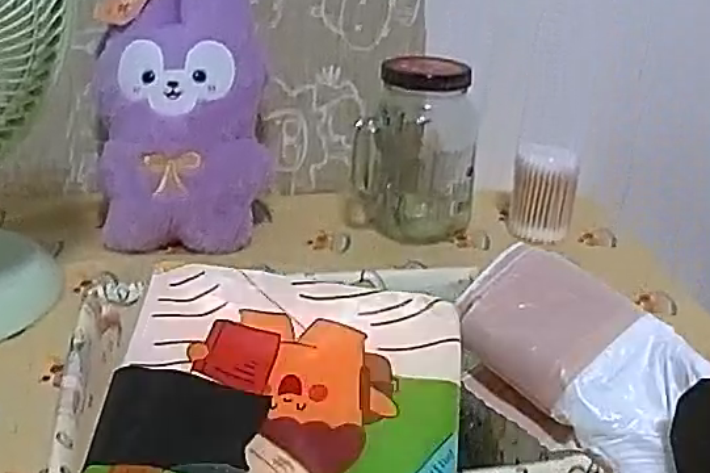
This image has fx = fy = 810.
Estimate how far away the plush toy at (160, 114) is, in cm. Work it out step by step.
Physical size: about 12.3 cm
Opposite edges: (101, 117), (257, 110)
Size in the image = sqrt((257 - 101)^2 + (117 - 110)^2) = 156 px
Distance = focal length * physical size / size in the image = 810 * 12.3 / 156 = 63.9 cm
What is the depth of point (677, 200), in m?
0.776
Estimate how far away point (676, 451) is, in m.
0.124
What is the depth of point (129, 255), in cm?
63.9
